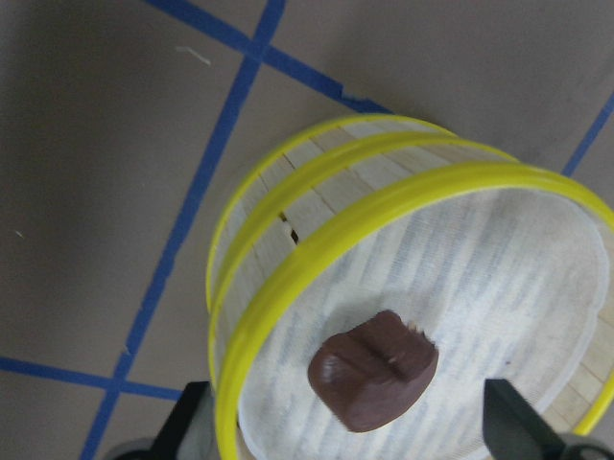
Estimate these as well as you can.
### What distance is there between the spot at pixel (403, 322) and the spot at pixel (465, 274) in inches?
1.6 inches

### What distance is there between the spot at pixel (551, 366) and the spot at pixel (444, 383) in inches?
2.7 inches

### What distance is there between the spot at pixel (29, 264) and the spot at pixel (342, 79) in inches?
8.4 inches

